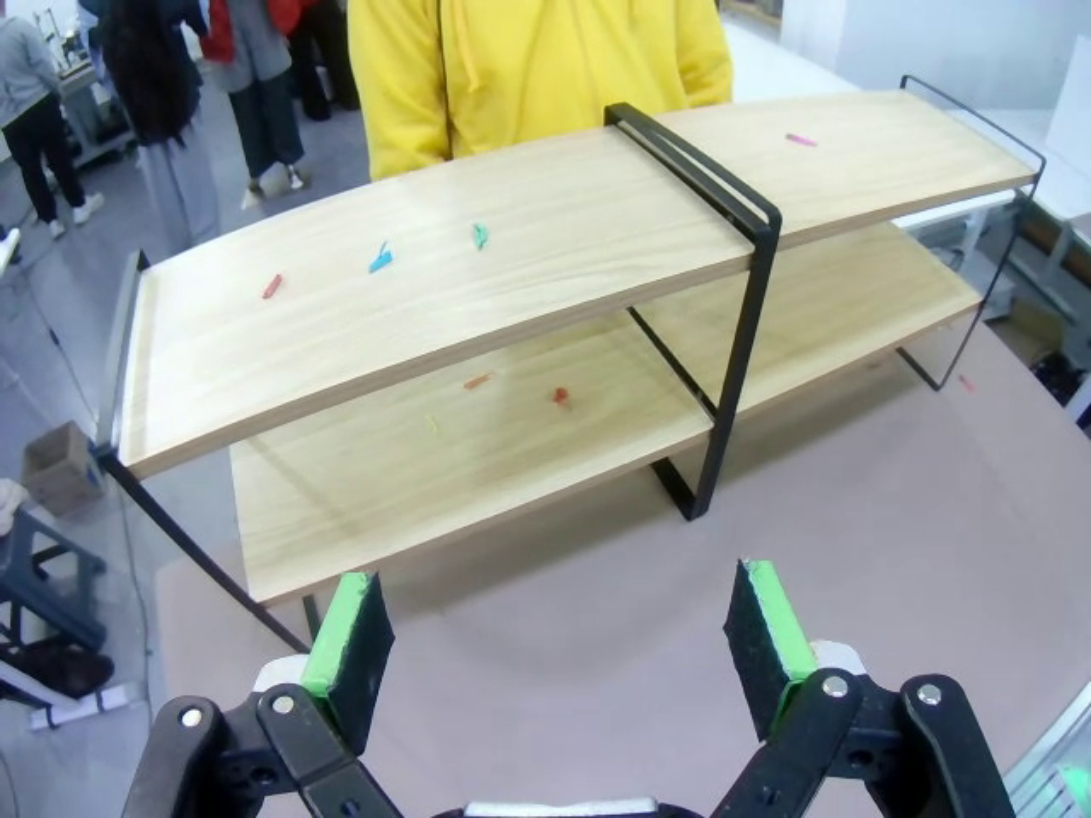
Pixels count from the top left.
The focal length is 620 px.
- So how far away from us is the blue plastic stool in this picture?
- 1.137 m
